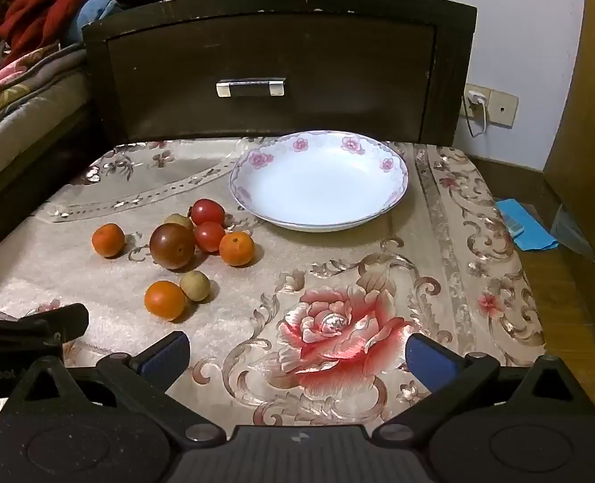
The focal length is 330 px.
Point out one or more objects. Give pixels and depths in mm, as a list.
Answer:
- small tan fruit (195, 286): 253 mm
- lone orange (108, 239): 289 mm

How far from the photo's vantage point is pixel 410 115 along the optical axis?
0.395 m

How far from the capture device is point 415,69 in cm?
35.3

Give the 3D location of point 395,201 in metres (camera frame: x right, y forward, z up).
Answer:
(0.088, 0.285, 0.036)

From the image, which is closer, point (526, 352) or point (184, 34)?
point (526, 352)

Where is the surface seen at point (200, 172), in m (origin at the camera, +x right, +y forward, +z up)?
(-0.126, 0.408, 0.090)

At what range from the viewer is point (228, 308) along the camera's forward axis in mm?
257

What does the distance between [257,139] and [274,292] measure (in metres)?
0.256

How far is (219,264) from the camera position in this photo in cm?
29.2

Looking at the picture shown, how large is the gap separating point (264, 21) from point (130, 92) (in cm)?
23.4

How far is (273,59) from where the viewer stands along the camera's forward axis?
375 millimetres

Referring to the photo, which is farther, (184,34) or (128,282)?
(184,34)

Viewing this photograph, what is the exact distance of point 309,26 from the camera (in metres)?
0.339

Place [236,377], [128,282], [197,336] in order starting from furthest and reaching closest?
1. [128,282]
2. [197,336]
3. [236,377]

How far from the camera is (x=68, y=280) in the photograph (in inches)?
11.00

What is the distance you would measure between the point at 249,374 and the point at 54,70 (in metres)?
0.513

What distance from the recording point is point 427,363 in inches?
4.16

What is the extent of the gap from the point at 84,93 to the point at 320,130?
1.315 feet
